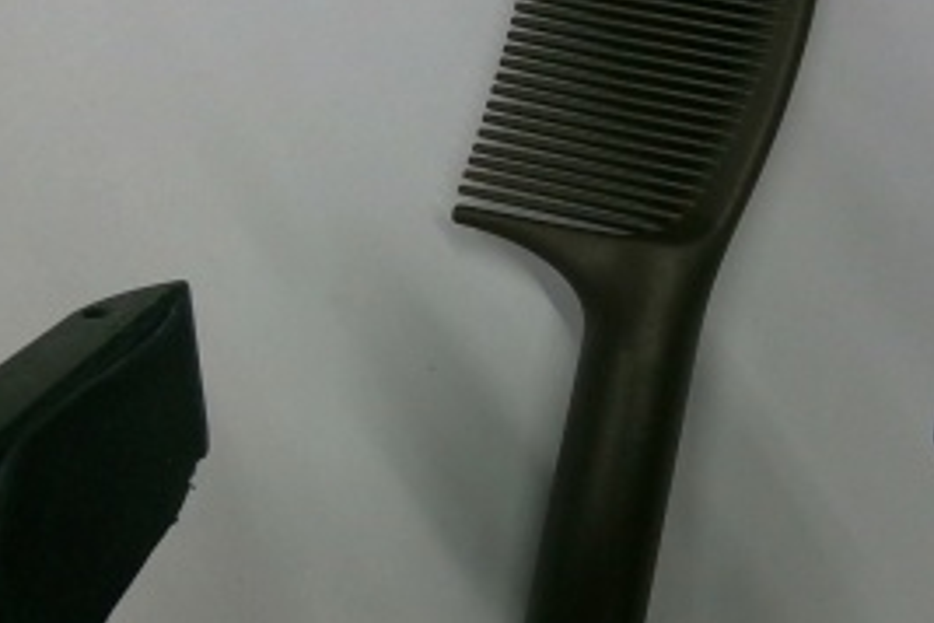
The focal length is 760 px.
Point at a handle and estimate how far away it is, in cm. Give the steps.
Position in the image: (617, 453)
Edges: (556, 477), (666, 499)
Apparent span = sqrt((666 - 556)**2 + (499 - 477)**2) = 112 px
Real span ~ 1.8 cm
Depth = focal length * real span / apparent span = 760 * 1.8 / 112 = 12.2 cm
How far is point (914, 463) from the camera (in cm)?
13.3
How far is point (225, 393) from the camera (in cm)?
13.6
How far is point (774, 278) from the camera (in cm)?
13.6
